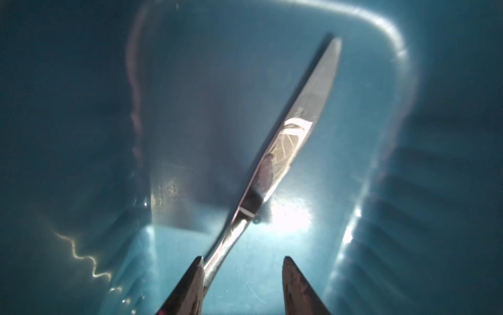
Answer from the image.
range to the teal tray at [381, 24] from gripper tips (mm) = 129
the silver knife at [296, 120] lateral offset relative to the gripper (mm) = right by 28
forward reach from fingertips to the silver knife at [296, 120] (mm) = 29
